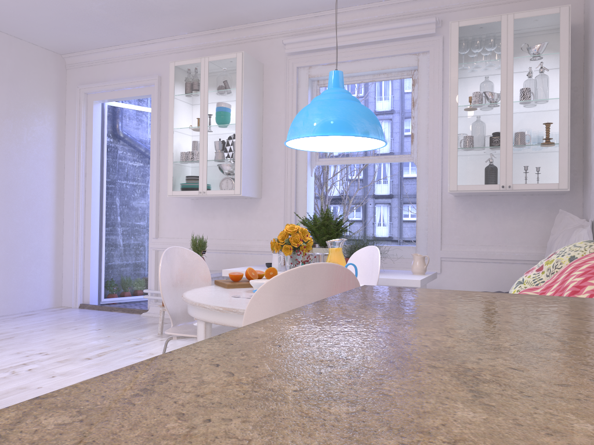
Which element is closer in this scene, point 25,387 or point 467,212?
point 25,387

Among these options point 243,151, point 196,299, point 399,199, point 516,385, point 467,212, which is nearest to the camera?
point 516,385

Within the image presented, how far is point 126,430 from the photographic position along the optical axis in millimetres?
253

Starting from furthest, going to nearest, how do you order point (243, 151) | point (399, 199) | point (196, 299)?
point (399, 199) → point (243, 151) → point (196, 299)

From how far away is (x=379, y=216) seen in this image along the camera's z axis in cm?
793

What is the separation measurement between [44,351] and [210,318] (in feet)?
7.83

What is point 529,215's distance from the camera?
4.04m

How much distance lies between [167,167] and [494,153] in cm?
328

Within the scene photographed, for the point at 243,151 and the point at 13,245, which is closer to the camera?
the point at 243,151

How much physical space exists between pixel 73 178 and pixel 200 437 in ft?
20.6

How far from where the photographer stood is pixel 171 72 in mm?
4955

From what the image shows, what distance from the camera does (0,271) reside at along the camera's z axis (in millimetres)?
5291

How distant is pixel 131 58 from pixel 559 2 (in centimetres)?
419

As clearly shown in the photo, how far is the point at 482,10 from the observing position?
13.8ft

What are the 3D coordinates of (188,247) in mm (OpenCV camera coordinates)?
(-1112, 253, 5288)

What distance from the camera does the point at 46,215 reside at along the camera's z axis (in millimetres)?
5806

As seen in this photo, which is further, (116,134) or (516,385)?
(116,134)

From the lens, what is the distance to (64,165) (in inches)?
237

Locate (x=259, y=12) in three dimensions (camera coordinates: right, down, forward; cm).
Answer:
(-34, -193, 473)

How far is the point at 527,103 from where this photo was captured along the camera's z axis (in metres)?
3.70

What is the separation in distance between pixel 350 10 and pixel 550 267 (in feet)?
10.6

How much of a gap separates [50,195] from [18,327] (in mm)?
1694

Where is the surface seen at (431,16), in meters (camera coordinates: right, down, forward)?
(1.15, -1.75, 4.37)
